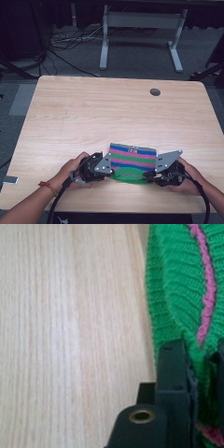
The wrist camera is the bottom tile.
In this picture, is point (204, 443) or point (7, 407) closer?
point (204, 443)

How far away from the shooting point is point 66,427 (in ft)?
0.410

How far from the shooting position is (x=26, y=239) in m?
0.167

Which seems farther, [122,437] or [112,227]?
[112,227]

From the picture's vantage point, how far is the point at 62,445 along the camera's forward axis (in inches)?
4.82

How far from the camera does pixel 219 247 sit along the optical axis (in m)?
0.127

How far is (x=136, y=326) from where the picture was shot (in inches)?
5.34

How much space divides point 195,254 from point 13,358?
0.089 meters

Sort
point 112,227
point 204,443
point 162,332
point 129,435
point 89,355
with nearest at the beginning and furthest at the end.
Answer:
point 129,435 < point 204,443 < point 162,332 < point 89,355 < point 112,227

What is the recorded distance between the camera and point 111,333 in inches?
5.39

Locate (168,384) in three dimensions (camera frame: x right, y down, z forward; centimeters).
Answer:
(1.4, 1.2, 7.5)

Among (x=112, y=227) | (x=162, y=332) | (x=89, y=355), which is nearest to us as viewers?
(x=162, y=332)

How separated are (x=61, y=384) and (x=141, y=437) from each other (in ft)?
0.250

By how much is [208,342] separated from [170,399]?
1.56 inches

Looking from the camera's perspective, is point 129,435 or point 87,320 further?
point 87,320

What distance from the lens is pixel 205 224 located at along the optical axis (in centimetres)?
13.4

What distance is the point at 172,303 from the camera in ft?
0.372

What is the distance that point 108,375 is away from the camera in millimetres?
130

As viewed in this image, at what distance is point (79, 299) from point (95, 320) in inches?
0.53

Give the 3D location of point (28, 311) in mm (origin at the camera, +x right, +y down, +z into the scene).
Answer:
(-36, -11, 150)

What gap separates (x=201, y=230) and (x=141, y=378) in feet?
0.232

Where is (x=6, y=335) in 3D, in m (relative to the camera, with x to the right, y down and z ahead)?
(-0.044, 0.000, 0.146)

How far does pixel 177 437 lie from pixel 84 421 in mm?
59
